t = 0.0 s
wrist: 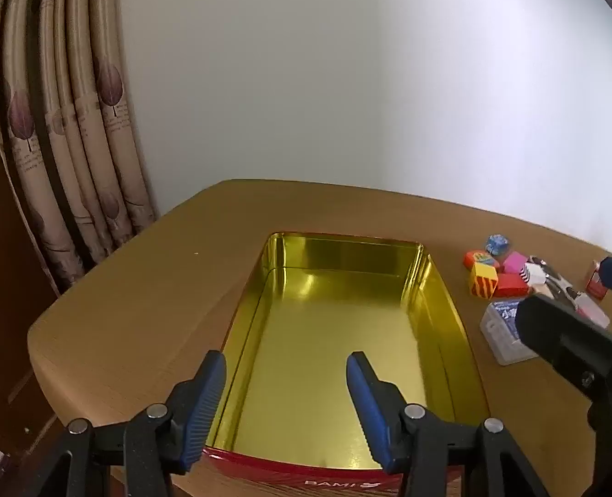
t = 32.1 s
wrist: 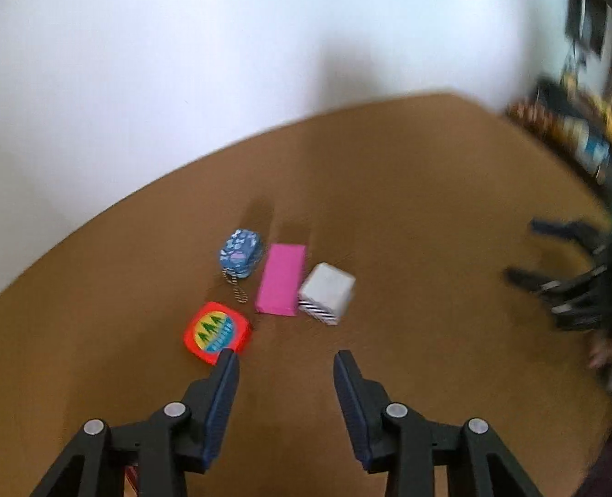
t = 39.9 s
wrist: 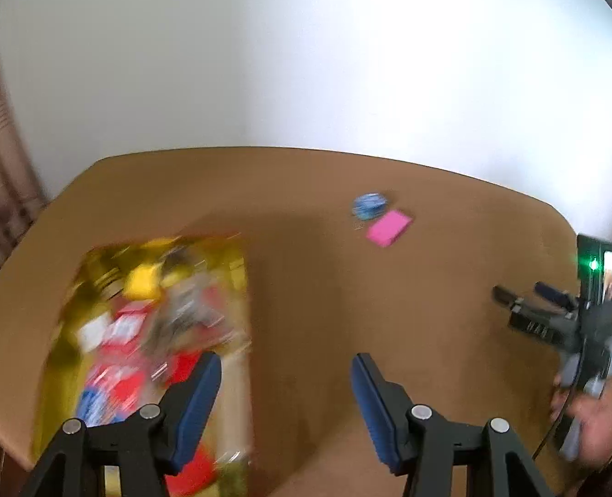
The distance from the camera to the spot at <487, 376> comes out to 0.18m.
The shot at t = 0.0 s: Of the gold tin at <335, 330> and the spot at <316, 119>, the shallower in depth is the gold tin at <335, 330>.
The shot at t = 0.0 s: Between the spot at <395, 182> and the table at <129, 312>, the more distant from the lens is the spot at <395, 182>.
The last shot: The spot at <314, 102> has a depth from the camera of 0.44m.
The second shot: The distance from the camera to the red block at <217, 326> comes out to 0.19m.
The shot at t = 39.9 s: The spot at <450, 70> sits 0.37m from the camera.
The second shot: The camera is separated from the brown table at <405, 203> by 0.27m.
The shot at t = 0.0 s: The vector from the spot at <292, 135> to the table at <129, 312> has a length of 0.49m.
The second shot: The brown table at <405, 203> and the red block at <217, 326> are 0.21m apart.
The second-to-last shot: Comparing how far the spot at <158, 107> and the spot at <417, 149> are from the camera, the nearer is the spot at <158, 107>.
